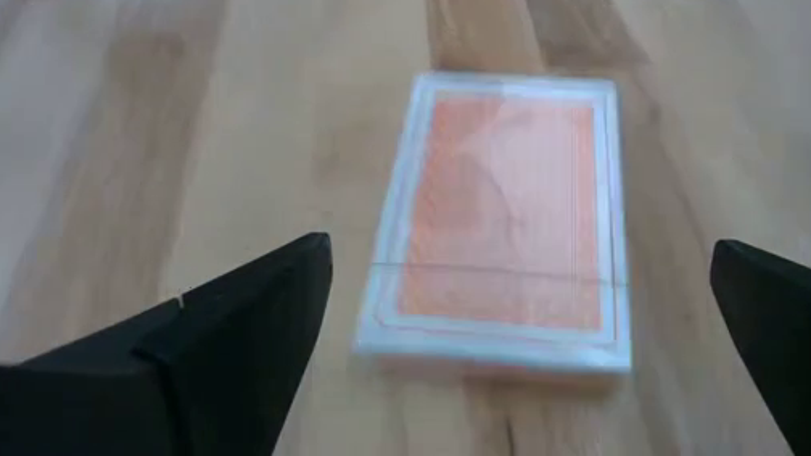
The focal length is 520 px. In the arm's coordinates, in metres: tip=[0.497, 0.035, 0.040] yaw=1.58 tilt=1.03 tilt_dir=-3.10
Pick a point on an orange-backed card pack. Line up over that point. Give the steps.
Orange-backed card pack: at (494, 294)
Spot straight below the gripper: (522, 313)
Offset right in the image ≈ -0.007 m
Offset up in the image ≈ 0.006 m
Image right, in the arm's axes = (cos(yaw), sin(yaw)) = (cos(1.58), sin(1.58)) = (-0.009, 1.000)
Image up, in the arm's axes = (-sin(yaw), cos(yaw)) = (-1.000, -0.009)
Move = offset right · image right + offset up · image up = -0.007 · (-0.009, 1.000) + 0.006 · (-1.000, -0.009) = (-0.006, -0.007) m
New position = tip + move = (0.497, 0.035) + (-0.006, -0.007) = (0.491, 0.028) m
Distance to move = √((-0.006)² + (-0.007)²) = 0.009 m
Lined up before the move (within 0.02 m)? 0.009 < 0.02, so yes
